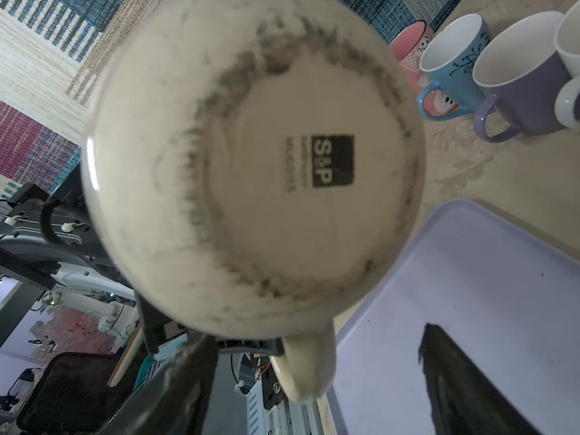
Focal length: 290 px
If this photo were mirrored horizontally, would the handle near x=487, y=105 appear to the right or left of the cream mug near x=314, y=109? left
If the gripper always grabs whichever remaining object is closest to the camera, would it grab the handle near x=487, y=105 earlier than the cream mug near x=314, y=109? no
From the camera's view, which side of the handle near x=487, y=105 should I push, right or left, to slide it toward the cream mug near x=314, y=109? right
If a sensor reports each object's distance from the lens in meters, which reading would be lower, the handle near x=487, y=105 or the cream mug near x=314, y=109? the cream mug
